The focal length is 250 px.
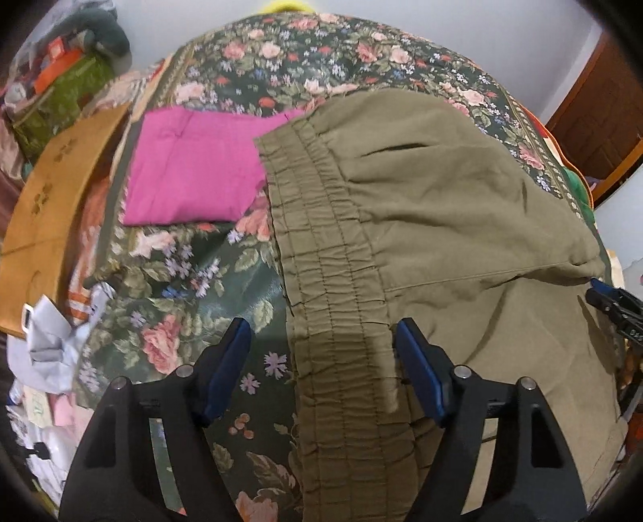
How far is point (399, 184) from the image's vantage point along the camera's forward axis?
0.16m

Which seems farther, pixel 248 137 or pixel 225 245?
pixel 248 137

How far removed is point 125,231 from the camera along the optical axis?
19.9 centimetres

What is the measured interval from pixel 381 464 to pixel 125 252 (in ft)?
0.89

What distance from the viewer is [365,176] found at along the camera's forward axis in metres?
0.15

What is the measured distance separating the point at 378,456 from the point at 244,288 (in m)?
0.12

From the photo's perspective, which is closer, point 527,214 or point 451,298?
point 451,298

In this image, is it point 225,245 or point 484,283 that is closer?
point 484,283

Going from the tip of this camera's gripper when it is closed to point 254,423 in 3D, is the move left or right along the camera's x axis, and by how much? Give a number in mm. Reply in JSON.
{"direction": "left", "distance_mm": 37}

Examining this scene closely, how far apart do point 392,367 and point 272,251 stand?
0.10m

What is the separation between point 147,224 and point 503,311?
1.058 feet

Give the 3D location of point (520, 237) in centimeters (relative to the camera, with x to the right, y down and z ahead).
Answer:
(15.1, -1.7, 14.3)

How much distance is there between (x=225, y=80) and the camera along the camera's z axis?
0.30 meters

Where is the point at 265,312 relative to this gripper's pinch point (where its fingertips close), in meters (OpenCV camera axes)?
(-0.033, -0.003, 0.009)

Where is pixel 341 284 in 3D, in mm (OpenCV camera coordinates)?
(10, 13, 127)

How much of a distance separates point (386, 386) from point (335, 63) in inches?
19.36

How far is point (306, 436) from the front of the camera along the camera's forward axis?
0.303 ft

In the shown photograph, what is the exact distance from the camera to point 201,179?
234 millimetres

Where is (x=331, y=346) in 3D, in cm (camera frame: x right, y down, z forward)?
(0.4, 4.2, 11.4)

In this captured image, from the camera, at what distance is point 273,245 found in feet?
0.49

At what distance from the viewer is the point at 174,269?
20.2 centimetres

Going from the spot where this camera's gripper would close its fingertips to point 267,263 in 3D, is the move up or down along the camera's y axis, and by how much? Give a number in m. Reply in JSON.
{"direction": "up", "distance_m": 0.032}

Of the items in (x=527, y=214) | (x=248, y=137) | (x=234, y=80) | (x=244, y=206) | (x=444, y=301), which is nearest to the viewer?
(x=444, y=301)

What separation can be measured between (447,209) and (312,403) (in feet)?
0.47

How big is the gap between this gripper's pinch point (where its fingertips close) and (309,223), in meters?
0.06

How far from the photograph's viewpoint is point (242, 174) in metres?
0.25

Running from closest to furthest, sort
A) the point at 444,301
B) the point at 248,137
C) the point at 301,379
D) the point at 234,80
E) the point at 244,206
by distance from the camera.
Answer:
the point at 301,379 → the point at 444,301 → the point at 244,206 → the point at 248,137 → the point at 234,80
